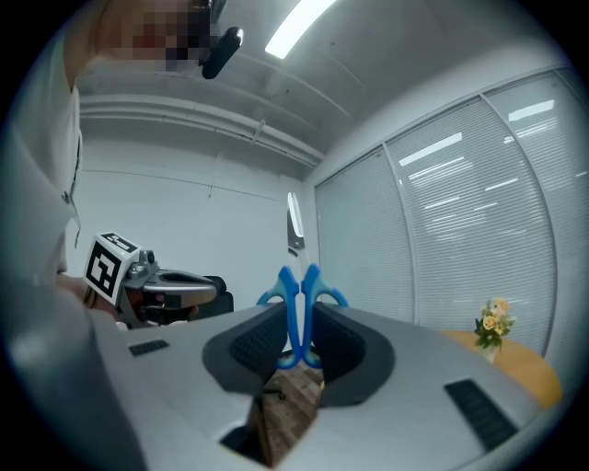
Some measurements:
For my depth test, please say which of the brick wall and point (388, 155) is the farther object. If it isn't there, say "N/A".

N/A

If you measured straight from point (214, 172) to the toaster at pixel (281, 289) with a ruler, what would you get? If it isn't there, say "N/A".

N/A

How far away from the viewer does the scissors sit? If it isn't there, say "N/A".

0.11 m.

